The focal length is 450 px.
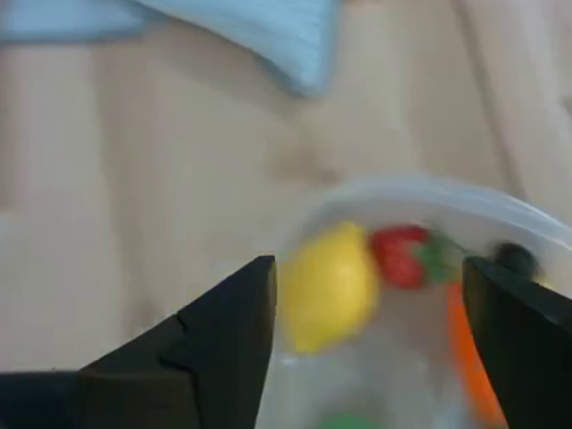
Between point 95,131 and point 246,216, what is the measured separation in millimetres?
101

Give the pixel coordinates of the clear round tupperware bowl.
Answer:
[561,250]

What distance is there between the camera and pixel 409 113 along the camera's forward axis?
0.791ft

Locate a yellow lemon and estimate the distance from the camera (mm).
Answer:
[330, 285], 192 mm

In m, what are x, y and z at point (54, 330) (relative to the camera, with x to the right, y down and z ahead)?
(-0.121, 0.061, 0.253)

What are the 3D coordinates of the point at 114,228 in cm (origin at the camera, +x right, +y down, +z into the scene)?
(-9.2, 0.8, 25.6)

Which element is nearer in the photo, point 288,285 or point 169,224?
point 288,285

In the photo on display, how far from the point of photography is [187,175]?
0.254 metres

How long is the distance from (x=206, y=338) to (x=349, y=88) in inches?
8.11

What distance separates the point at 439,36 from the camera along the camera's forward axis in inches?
9.62

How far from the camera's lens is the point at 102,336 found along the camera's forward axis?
0.249 m

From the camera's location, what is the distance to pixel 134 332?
24.6 centimetres

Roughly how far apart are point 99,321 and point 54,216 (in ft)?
0.208

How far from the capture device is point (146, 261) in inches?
9.87

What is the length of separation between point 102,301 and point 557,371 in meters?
0.232

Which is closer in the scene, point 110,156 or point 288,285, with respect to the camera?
point 288,285

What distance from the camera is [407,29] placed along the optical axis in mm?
248

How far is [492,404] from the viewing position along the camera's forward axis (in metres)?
0.184

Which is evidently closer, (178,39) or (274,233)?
(274,233)

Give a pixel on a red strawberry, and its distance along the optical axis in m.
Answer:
[402,256], 0.202 m

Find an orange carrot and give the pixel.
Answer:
(468, 352)
